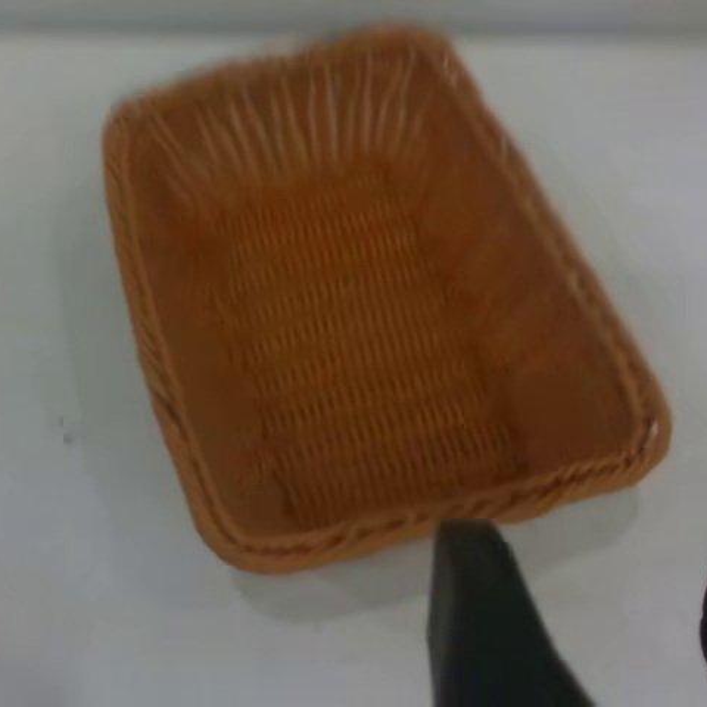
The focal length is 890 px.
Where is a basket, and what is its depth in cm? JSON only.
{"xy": [385, 346], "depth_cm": 48.3}
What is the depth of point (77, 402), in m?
0.51
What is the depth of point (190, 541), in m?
0.45
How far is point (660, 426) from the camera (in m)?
0.36
